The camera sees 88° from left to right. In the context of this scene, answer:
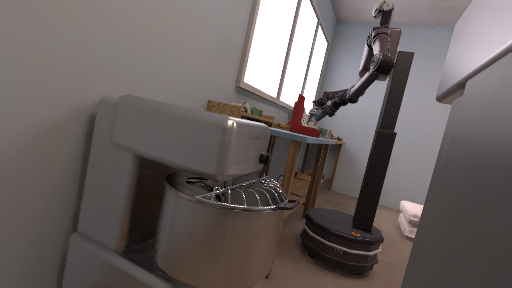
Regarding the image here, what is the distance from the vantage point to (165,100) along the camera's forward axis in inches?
49.74

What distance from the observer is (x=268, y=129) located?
3.114 ft

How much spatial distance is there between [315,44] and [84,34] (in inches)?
116.19

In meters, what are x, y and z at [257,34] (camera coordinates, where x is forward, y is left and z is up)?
(1.911, -0.011, 0.793)

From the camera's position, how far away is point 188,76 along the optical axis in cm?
137.0

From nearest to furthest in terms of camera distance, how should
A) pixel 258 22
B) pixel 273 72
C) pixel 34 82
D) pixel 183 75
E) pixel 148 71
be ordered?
pixel 34 82 → pixel 148 71 → pixel 183 75 → pixel 258 22 → pixel 273 72

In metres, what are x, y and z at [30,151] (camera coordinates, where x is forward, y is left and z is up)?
(0.808, 0.690, -0.023)

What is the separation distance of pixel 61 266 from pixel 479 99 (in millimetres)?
1292

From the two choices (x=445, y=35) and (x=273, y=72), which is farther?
(x=445, y=35)

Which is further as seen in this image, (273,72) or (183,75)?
(273,72)

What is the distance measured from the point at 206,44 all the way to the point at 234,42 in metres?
0.30

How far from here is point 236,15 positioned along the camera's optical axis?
1.64m

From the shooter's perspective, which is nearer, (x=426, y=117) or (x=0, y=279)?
(x=0, y=279)

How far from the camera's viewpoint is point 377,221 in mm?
2953

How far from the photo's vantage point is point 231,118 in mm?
726

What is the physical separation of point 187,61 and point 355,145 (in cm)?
327.8

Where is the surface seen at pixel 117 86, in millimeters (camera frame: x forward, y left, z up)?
(1020, 535, 222)

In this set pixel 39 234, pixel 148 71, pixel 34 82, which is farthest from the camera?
pixel 148 71

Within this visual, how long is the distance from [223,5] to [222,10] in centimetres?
2.8

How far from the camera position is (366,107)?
394.6 centimetres

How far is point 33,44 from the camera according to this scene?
0.75 metres

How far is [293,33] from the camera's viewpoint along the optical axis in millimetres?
2481

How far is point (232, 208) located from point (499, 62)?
2.181 feet
